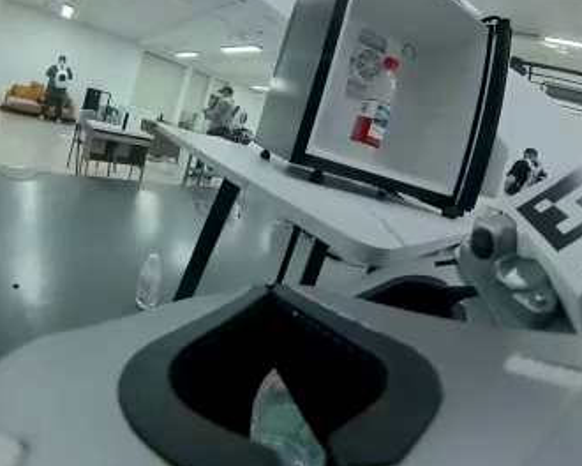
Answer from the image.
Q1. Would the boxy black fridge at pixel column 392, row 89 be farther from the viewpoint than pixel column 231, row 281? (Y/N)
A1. N

